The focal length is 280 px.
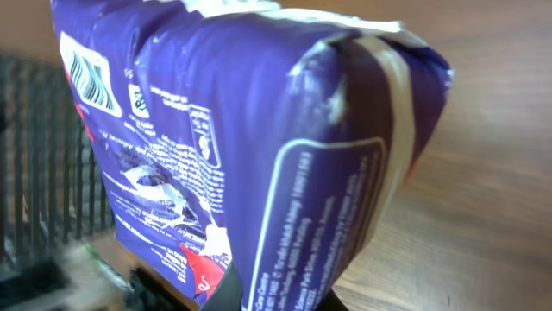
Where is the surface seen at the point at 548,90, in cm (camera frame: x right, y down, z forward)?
(22.5, -5.2, 22.7)

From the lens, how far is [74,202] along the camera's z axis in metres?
0.545

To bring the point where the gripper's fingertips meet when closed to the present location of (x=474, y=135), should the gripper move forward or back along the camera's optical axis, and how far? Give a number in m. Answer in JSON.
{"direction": "forward", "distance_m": 0.163}

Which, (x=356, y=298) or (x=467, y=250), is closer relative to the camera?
(x=467, y=250)

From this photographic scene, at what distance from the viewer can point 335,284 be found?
34.5 centimetres

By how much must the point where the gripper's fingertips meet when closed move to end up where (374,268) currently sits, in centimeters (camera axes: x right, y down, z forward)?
(11.5, 9.4, 22.1)

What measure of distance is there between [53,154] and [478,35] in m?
0.644

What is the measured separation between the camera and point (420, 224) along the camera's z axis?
28.6 cm

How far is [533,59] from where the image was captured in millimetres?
233

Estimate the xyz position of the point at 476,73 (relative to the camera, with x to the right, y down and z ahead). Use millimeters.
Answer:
(187, -74, 256)

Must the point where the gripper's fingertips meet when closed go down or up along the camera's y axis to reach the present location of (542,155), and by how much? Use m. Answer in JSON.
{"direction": "up", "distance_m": 0.034}

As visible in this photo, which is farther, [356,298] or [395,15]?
[356,298]

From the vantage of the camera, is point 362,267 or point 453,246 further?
point 362,267

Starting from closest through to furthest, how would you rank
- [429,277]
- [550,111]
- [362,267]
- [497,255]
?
[550,111] → [497,255] → [429,277] → [362,267]

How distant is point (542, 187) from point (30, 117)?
0.679 metres

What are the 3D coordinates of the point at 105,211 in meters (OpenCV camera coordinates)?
(-0.361, 0.122, 0.597)

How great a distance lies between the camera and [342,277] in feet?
1.112

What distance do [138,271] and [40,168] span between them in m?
0.281

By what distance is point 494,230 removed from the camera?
250 mm

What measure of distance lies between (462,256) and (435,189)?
66mm

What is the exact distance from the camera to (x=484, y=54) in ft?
0.826

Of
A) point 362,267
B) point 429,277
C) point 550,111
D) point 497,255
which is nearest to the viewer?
point 550,111

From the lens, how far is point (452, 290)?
271 mm

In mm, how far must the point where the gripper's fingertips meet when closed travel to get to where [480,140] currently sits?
253

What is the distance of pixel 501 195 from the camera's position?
24.7cm

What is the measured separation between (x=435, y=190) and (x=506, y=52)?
0.137 m

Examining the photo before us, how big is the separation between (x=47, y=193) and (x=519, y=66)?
69.5 cm
